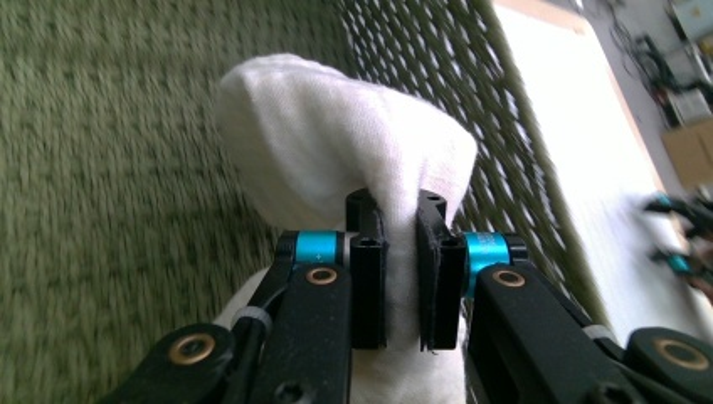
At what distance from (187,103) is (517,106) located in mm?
173

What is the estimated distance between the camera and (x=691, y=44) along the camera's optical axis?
3207mm

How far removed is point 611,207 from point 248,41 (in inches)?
18.43

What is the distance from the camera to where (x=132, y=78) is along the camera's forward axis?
0.624 feet

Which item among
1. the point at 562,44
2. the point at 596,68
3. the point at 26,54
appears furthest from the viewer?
the point at 596,68

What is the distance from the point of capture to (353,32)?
0.918 feet

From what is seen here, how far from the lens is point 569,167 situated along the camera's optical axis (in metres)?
0.433

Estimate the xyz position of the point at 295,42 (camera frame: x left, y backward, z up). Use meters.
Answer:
(0.043, -0.257, 0.112)

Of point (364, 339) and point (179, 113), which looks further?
point (179, 113)

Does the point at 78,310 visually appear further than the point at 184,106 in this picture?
No

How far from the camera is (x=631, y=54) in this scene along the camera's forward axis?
2.726 m

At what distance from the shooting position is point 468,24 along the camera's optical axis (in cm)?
19.3

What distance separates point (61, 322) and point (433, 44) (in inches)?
8.97

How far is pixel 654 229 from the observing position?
0.515 meters

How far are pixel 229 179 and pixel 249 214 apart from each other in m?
0.023

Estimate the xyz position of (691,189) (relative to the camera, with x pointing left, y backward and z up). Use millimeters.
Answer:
(-2222, -2400, 83)

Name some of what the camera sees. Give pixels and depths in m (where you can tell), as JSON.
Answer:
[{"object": "cloth", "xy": [337, 143]}, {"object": "basket weave", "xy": [108, 169], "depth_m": 0.172}]

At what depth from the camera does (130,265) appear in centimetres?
16.5
